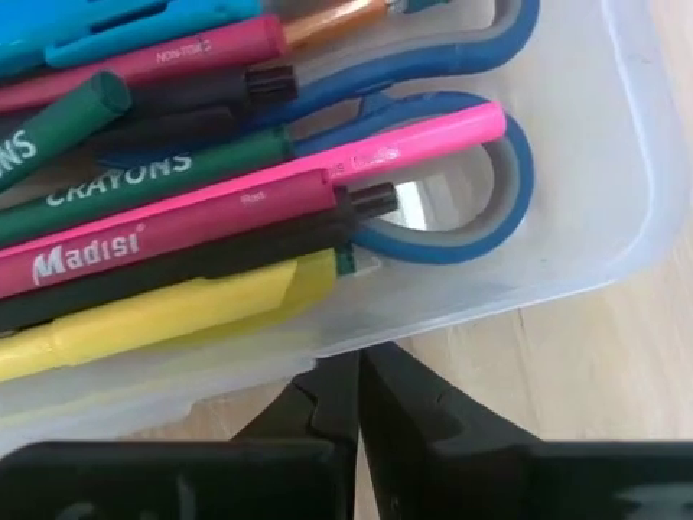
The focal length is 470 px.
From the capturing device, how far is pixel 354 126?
0.315 ft

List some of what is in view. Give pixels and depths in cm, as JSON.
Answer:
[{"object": "school supplies", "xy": [121, 217], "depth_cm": 8.7}, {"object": "blue-handled scissors", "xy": [481, 202], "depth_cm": 11.5}, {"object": "yellow marker", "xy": [136, 318], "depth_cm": 8.7}]

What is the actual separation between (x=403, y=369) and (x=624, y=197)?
3.24 inches

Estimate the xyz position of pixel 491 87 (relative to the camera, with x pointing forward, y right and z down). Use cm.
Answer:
(11.5, 3.4, -4.1)

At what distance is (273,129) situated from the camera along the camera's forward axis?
0.299 ft

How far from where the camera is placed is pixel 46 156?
3.26 inches

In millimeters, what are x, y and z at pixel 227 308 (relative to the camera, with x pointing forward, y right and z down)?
(88, -23, 9)

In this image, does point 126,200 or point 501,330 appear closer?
point 126,200

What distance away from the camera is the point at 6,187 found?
0.278 ft

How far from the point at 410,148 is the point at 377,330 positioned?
0.047m

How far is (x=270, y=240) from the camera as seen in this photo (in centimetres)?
8.7

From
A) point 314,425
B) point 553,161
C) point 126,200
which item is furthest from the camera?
point 553,161

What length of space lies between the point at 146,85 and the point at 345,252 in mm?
51

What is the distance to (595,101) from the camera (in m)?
0.121

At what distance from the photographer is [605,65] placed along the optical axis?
0.398ft

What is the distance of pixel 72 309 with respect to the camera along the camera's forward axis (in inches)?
3.44

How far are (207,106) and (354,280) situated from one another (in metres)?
0.052

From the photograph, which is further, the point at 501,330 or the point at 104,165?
the point at 501,330
